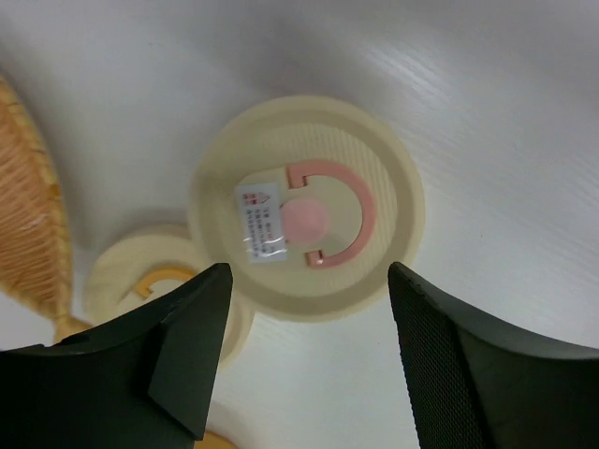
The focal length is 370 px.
How far apart are pixel x=434, y=367 and pixel x=67, y=167 in real space, point to point? (in mm) Answer: About 248 millimeters.
Which one's further back, pixel x=434, y=367 or pixel x=366, y=298? Answer: Pixel x=366, y=298.
Can you tell me whether pixel x=430, y=433 or pixel x=112, y=229 is closer to the camera? Answer: Pixel x=430, y=433.
how much deeper in the frame is pixel x=525, y=60 than pixel x=164, y=386
(in mm) Answer: About 128 millimeters.
Guess how far pixel x=67, y=167 is from the lens. (in mm) Answer: About 237 millimeters.
What's the as-the-crow-flies distance from pixel x=112, y=229 to pixel x=366, y=298? (in mm) Answer: About 178 millimeters.
What is the true 3D distance from pixel x=164, y=386 to pixel x=525, y=60? (in mm) Answer: About 247 millimeters.
